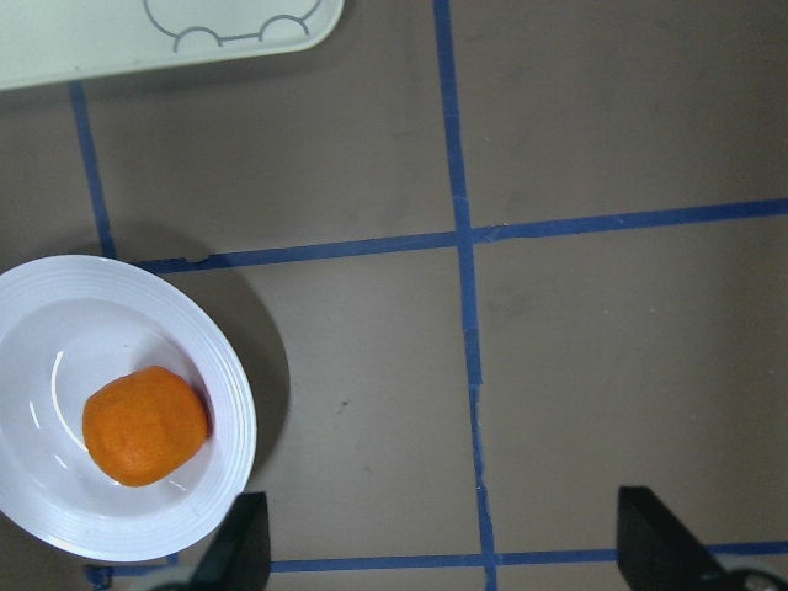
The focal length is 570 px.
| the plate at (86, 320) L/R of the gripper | left |
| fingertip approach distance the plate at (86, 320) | 23.7 centimetres |
